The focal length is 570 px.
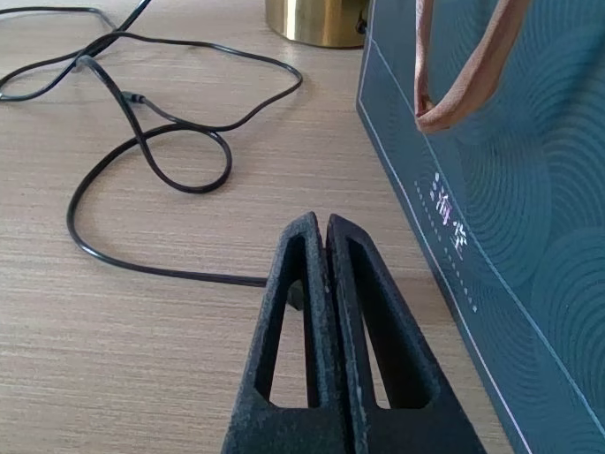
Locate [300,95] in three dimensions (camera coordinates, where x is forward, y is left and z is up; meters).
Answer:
(0.397, 0.002, 0.090)

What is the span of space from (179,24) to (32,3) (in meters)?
0.15

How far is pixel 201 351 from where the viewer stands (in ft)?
0.80

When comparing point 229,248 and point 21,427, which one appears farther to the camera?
point 229,248

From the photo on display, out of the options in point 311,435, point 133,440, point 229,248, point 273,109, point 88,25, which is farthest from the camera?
point 88,25

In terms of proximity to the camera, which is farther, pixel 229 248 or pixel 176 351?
pixel 229 248

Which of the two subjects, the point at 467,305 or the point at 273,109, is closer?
the point at 467,305

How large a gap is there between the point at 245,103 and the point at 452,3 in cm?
19.5

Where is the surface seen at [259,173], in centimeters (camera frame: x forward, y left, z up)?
(33.5, 2.6, 3.1)

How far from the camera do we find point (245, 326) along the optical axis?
10.09 inches

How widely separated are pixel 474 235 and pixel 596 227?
2.70 inches

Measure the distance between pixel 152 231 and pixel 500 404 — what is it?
0.19 metres

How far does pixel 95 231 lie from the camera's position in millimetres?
298

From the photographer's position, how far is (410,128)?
0.904 feet

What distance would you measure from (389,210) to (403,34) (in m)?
0.09

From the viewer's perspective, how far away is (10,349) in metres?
0.24

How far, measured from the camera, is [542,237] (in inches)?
7.17

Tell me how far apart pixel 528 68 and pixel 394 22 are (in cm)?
11.9

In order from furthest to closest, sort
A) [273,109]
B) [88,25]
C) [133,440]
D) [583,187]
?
[88,25] > [273,109] > [133,440] > [583,187]

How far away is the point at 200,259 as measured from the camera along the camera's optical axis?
28.4 centimetres

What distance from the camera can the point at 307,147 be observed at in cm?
35.4

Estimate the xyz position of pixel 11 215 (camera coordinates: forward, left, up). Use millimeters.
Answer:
(306, 161, 6)

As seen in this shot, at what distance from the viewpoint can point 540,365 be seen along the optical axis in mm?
192
